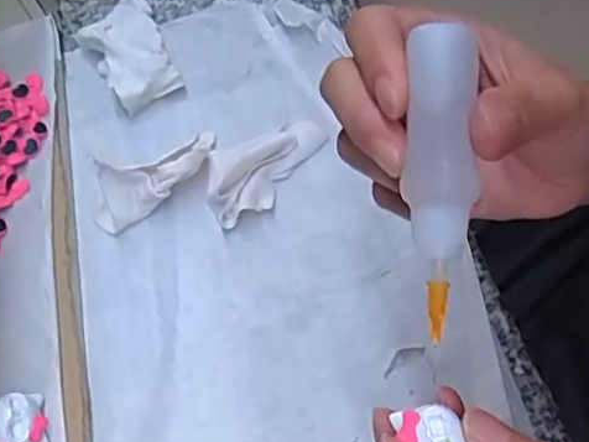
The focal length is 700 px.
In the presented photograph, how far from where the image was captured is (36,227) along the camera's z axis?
1.252ft

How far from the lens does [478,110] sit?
0.19 meters

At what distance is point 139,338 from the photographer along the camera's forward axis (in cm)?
36.0

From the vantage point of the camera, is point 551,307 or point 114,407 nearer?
point 114,407

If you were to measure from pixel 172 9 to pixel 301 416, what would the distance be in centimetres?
30.8

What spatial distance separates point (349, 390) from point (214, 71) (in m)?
0.23

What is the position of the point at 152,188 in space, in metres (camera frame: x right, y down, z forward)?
(-0.077, -0.017, 0.383)

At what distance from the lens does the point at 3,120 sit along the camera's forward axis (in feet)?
1.37

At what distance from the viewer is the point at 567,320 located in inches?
17.21

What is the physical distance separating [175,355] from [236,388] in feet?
0.12

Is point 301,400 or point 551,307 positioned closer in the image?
point 301,400

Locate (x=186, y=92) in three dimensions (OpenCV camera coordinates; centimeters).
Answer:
(-6.8, -8.1, 44.3)

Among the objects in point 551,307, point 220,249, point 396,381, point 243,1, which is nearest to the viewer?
point 396,381

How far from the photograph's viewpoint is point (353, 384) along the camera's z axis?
32.5 centimetres

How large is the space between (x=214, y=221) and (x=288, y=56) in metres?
0.13

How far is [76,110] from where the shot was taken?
0.45 meters

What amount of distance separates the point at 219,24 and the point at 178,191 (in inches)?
5.60

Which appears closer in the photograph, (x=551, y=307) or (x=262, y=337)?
(x=262, y=337)

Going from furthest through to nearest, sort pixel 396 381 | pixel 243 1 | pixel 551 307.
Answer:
pixel 243 1, pixel 551 307, pixel 396 381

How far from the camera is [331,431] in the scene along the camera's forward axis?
314mm

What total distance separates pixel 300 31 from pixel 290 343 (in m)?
0.21

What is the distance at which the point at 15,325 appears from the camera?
36.0 cm

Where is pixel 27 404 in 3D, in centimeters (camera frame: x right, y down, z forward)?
(-12.1, 8.3, 31.8)
